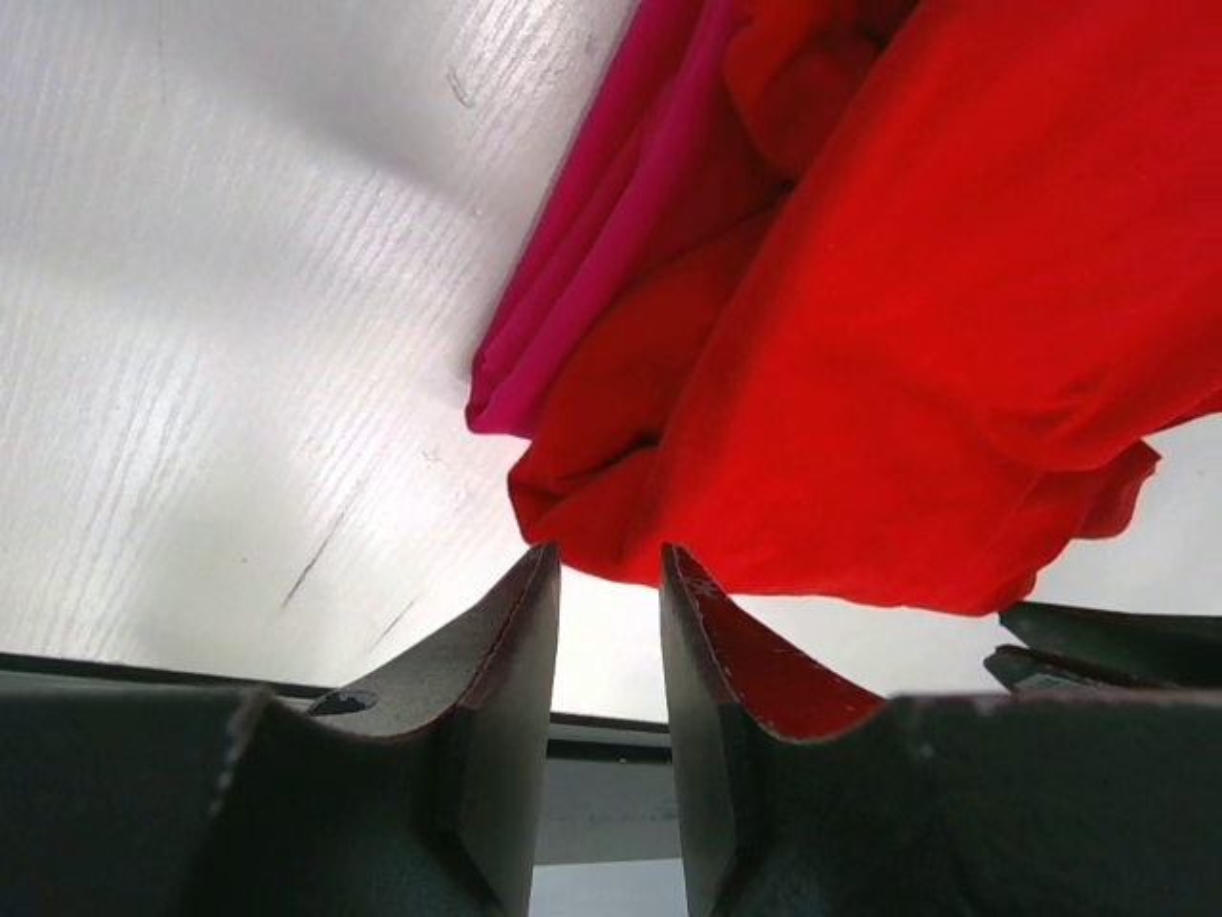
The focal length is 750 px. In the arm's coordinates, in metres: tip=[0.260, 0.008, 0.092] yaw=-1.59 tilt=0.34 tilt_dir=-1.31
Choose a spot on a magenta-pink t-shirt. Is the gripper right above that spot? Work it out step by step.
Magenta-pink t-shirt: pixel (613, 230)
Spot straight below the gripper: (555, 431)
Gap right in the picture ~ 0.018 m
Gap up in the picture ~ 0.041 m
Picture right, in the arm's axes = (cos(yaw), sin(yaw)) = (cos(-1.59), sin(-1.59)) = (-0.019, -1.000)
Picture up, in the arm's axes = (-sin(yaw), cos(yaw)) = (1.000, -0.019)
Move = gap right * picture right + gap up * picture up = 0.018 * (-0.019, -1.000) + 0.041 * (1.000, -0.019) = (0.041, -0.019) m
Target = tip + move = (0.260, 0.008) + (0.041, -0.019) = (0.301, -0.011) m
Length of the move = sqrt(0.041**2 + (-0.019)**2) = 0.045 m
Lined up (within 0.02 m)? 0.045 >= 0.02, so no
